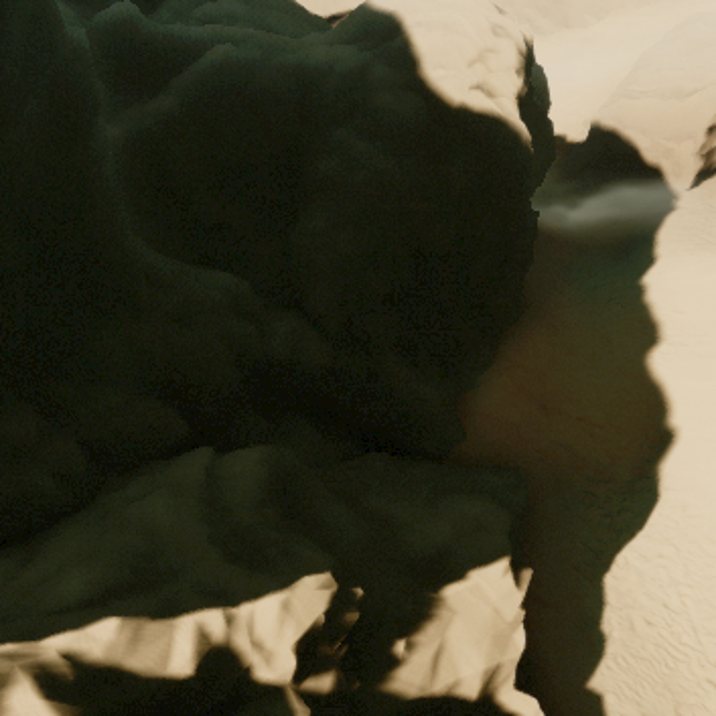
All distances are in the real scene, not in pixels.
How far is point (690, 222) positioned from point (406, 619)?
2503 centimetres

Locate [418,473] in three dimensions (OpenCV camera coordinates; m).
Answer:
(1.89, 3.53, 19.23)

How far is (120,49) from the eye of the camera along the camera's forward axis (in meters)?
27.2

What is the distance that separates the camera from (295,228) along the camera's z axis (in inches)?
977

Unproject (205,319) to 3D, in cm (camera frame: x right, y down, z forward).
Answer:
(-444, -103, 2083)

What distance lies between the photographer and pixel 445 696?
40.1ft

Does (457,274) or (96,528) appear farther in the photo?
(457,274)

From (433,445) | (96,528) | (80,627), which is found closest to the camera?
(80,627)

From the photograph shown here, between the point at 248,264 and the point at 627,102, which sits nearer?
the point at 248,264

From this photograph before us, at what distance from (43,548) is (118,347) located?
20.5 ft

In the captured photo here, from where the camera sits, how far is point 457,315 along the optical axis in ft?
79.5

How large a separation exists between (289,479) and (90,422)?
201 inches

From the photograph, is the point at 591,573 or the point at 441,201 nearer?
the point at 591,573

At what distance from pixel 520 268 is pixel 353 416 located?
870cm

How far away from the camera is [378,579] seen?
13.6 m

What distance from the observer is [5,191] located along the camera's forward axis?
56.7ft

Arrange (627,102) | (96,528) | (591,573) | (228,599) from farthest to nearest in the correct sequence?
1. (627,102)
2. (591,573)
3. (96,528)
4. (228,599)

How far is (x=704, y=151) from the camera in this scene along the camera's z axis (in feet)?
103

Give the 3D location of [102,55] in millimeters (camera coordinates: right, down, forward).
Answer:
(-9112, -10907, 27148)

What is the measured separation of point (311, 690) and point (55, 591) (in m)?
4.67

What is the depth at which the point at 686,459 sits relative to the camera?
1934cm

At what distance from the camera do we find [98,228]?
1902cm

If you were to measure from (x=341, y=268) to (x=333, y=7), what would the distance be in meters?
45.7
